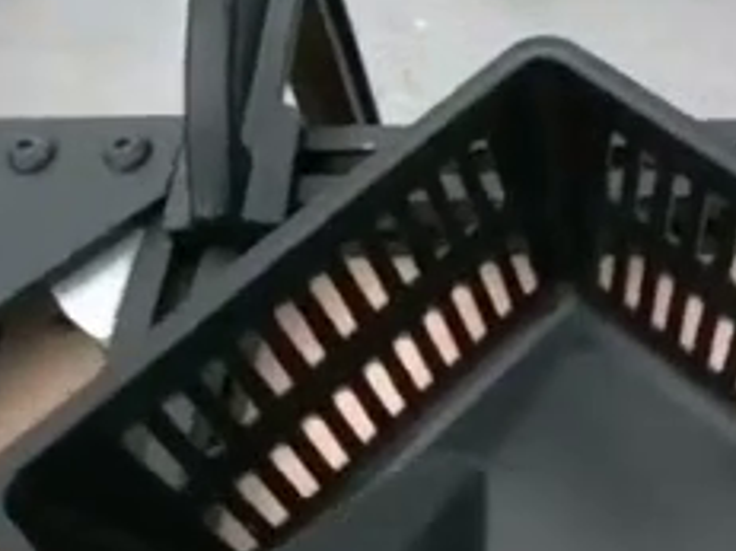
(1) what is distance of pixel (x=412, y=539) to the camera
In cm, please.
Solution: It's about 7.9 cm away.
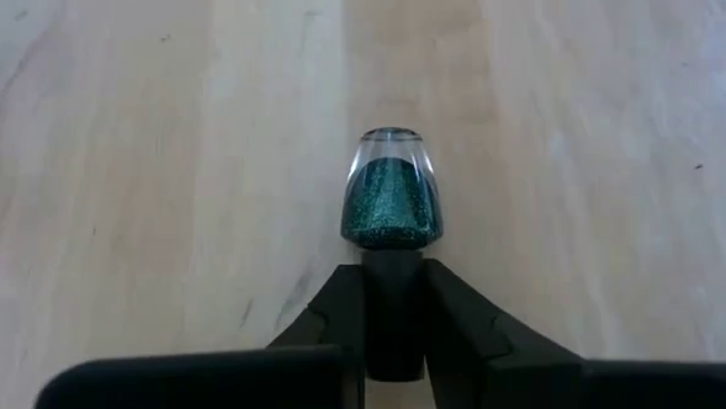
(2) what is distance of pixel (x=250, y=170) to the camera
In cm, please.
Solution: It's about 10.5 cm away.
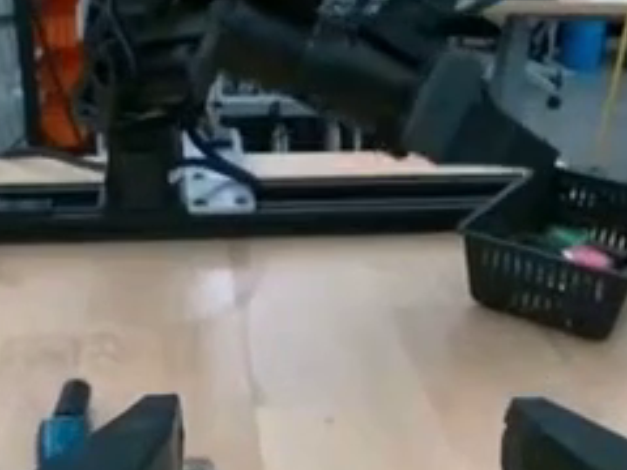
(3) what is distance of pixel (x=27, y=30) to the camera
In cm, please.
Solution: It's about 247.6 cm away.
